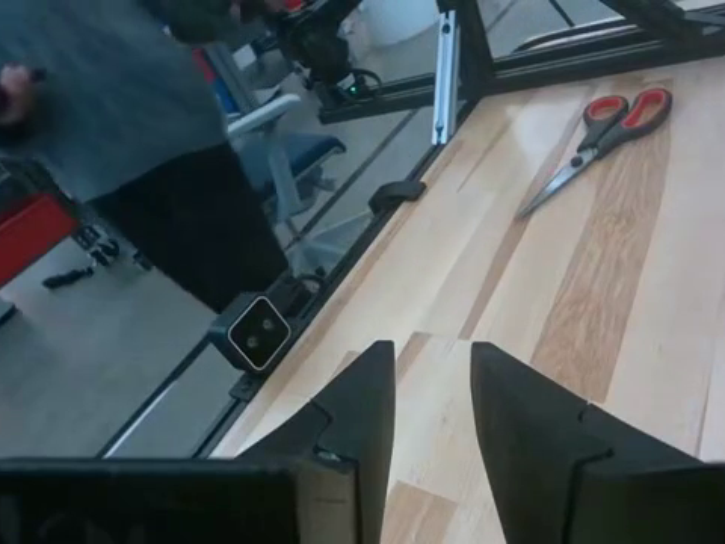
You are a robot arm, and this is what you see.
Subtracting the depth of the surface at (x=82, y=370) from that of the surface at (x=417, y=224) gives -188 centimeters.
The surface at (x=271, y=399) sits 35 centimeters from the camera.
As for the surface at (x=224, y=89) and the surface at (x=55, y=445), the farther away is the surface at (x=224, y=89).
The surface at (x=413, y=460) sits 27 centimeters from the camera.
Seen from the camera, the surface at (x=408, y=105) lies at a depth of 68 centimeters.
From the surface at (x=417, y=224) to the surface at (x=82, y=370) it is 237 centimeters.
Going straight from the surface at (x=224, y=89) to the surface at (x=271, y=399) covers 329 centimeters.
